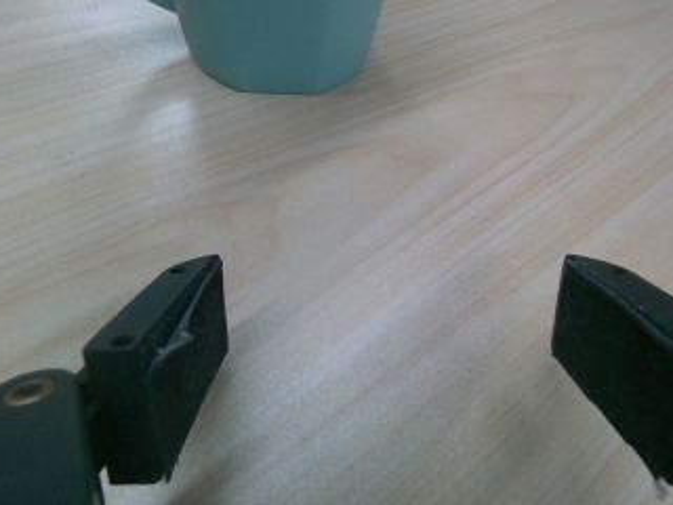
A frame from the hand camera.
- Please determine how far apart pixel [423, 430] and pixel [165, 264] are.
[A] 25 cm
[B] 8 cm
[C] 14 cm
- [B]
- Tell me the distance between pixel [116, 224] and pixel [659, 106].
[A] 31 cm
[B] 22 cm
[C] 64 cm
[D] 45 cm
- [B]
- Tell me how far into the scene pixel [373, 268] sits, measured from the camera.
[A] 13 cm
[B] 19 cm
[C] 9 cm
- [A]
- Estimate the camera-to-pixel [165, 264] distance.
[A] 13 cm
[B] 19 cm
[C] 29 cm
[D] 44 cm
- [A]
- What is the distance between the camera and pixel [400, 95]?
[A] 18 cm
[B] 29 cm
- [A]
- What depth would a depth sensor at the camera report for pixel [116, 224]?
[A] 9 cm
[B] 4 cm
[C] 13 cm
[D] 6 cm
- [C]
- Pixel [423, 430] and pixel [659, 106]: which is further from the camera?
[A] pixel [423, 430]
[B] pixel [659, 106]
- [B]
